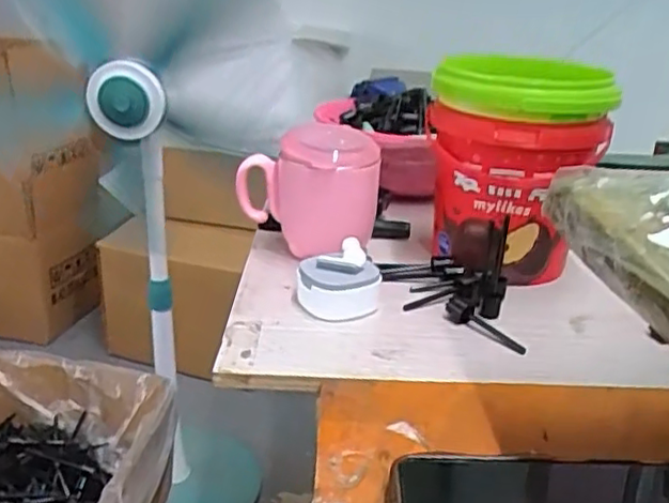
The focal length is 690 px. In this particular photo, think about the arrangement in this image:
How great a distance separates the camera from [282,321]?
1.519 ft

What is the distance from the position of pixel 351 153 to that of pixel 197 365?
1216 mm

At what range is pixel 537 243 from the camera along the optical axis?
516mm

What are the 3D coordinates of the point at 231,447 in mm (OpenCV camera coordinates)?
(-205, 389, 1378)

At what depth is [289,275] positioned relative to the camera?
0.528 metres

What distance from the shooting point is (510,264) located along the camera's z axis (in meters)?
0.520

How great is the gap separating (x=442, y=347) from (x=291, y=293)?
0.397 ft

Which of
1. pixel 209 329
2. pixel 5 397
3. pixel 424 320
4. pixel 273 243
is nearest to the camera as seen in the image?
pixel 424 320

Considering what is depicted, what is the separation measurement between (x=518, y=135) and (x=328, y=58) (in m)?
1.151

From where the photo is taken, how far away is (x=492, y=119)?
0.484 m

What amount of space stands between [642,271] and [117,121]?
838mm

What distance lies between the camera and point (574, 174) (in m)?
0.326

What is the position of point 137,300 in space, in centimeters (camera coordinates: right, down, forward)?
(-45.4, 11.2, 159.8)

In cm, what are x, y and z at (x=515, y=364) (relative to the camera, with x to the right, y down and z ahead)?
(11.3, 7.0, 43.2)

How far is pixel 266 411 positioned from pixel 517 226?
110.3 centimetres

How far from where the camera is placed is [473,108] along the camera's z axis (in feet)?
1.603

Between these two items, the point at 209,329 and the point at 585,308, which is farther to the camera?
the point at 209,329

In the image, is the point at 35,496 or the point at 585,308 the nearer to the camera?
the point at 585,308

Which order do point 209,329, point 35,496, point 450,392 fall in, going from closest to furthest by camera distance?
point 450,392 → point 35,496 → point 209,329

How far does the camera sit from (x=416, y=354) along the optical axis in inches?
17.16

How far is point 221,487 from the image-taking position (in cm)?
128.0

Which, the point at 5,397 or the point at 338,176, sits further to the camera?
the point at 5,397

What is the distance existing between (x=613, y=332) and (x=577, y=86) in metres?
0.171
